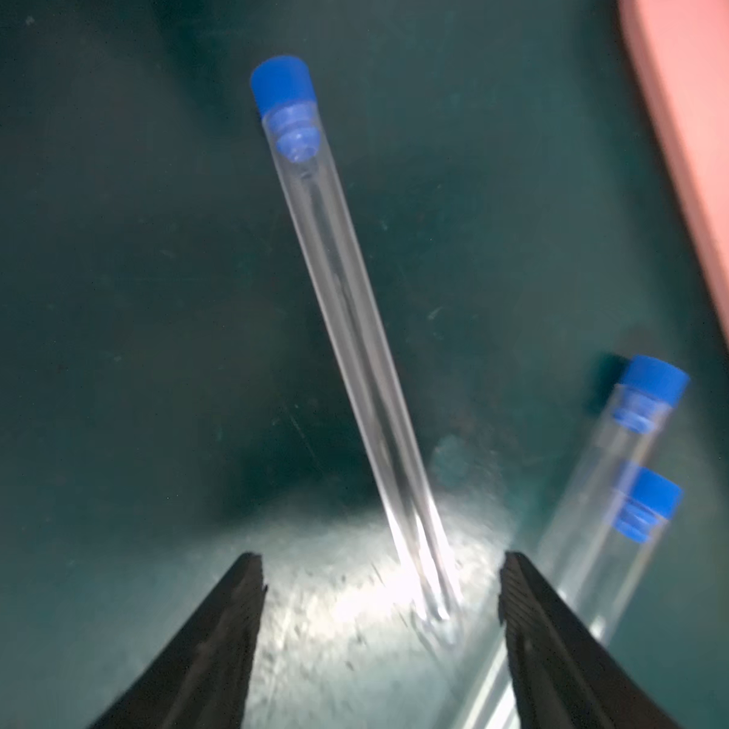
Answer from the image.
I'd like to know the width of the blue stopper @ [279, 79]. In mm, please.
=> 15 mm
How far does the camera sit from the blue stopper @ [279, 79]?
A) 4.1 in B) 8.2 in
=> A)
